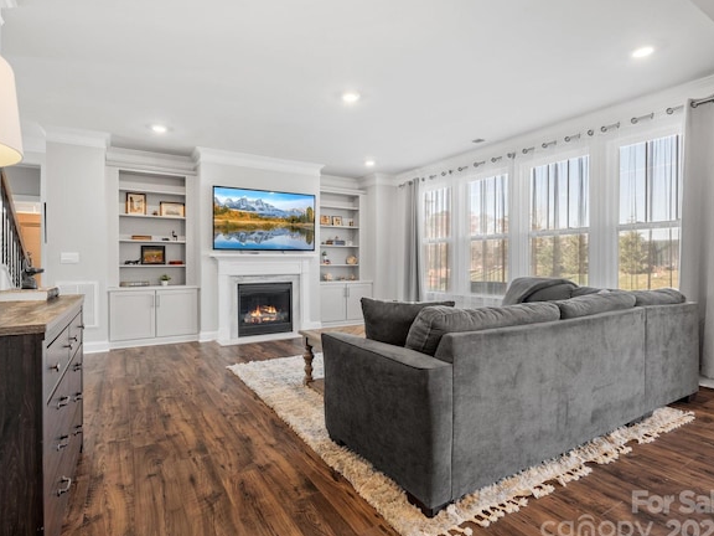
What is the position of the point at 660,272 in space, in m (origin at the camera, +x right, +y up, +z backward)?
(2.76, -0.04, -3.64)

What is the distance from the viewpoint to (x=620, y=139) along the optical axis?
3907 millimetres

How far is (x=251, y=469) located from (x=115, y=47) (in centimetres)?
291

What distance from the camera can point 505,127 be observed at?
452 centimetres

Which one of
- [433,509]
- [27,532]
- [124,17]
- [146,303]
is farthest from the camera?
[146,303]

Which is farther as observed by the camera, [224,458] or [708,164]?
[708,164]

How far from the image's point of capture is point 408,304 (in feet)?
7.24

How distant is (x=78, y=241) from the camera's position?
4.82 m

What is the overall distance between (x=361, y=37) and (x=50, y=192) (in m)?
4.11

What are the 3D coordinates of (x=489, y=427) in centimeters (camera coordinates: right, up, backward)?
(59, -71, -180)

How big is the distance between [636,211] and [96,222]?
587 cm

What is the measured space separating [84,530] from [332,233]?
19.3ft

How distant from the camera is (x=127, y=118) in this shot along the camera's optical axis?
4.22 m

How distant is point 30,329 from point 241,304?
456cm

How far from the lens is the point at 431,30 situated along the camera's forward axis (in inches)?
103

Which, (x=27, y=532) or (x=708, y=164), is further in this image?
(x=708, y=164)

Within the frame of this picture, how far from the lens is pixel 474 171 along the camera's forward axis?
549cm

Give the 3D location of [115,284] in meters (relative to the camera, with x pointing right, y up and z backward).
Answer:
(-3.12, -0.22, -5.31)

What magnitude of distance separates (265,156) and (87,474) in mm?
4519

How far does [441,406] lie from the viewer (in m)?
1.66

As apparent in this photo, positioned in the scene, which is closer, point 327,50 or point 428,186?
point 327,50

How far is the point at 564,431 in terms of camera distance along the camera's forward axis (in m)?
2.11

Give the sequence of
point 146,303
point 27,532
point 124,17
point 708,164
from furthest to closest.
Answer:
point 146,303 → point 708,164 → point 124,17 → point 27,532
